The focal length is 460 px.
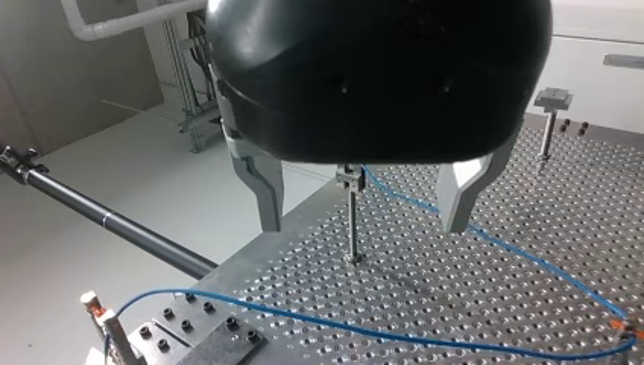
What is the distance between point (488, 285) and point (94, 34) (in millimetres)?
1708

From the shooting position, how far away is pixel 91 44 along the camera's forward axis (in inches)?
96.66

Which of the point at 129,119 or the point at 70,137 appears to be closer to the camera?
the point at 70,137

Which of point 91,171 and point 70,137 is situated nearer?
point 91,171

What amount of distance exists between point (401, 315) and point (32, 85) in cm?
244.5

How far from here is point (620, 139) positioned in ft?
2.52

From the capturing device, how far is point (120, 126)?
2644 mm

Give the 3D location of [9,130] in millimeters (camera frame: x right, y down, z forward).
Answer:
(-1541, -304, 2257)

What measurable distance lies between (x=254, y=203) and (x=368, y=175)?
1246 mm

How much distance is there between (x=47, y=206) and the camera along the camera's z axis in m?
2.01

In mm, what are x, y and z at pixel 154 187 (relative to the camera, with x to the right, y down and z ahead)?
(-768, -21, 2071)

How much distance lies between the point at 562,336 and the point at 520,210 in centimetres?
21.0

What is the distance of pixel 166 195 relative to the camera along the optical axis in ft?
6.59

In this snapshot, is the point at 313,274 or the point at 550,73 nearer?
the point at 313,274

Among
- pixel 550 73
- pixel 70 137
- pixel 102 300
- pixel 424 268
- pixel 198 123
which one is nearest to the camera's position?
pixel 424 268

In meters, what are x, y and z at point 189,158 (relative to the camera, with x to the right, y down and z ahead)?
(-0.671, -0.164, 2.267)

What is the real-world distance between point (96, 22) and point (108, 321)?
2.54 m

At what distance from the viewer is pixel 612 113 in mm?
1185

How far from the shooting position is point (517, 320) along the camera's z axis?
0.47 meters

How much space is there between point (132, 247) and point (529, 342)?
158.2cm

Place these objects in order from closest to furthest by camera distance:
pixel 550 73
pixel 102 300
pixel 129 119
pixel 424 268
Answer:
1. pixel 424 268
2. pixel 550 73
3. pixel 102 300
4. pixel 129 119

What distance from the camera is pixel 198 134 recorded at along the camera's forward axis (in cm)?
225.9

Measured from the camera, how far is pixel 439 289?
0.51 metres
